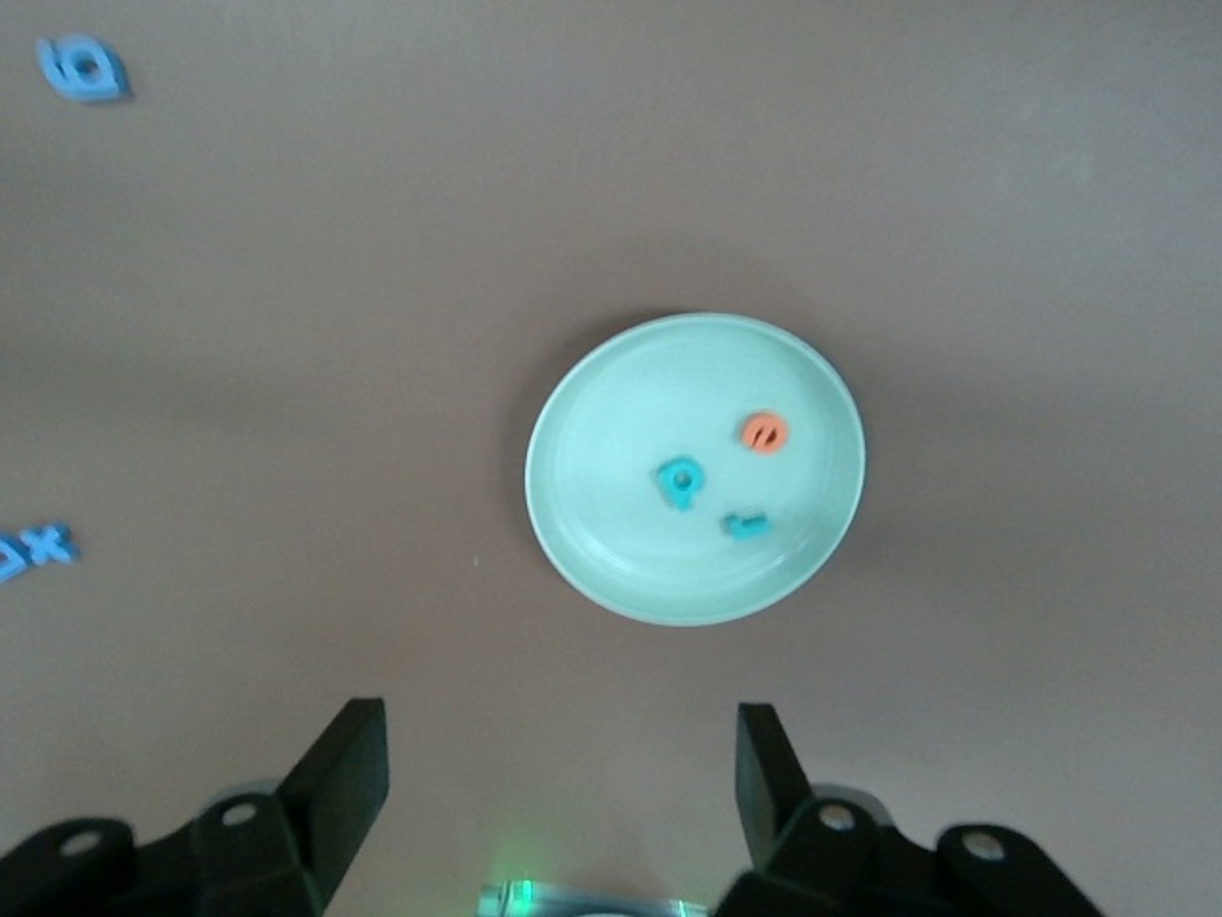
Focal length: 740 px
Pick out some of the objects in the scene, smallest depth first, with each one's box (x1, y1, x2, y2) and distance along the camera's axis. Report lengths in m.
blue plastic number: [36, 34, 128, 103], 0.356 m
orange plastic number: [741, 411, 789, 455], 0.437 m
blue plastic number: [657, 457, 705, 512], 0.452 m
blue plastic number: [0, 533, 29, 583], 0.460 m
light turquoise plate: [525, 313, 865, 625], 0.462 m

